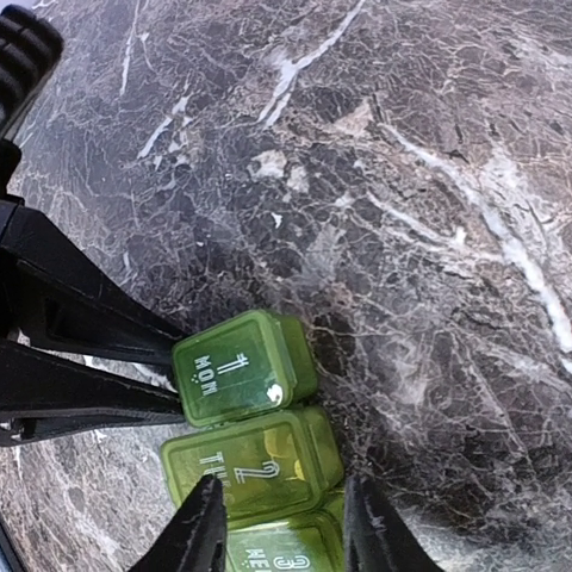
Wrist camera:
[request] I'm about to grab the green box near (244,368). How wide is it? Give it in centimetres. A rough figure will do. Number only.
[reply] 3
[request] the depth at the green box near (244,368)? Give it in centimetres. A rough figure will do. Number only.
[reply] 11
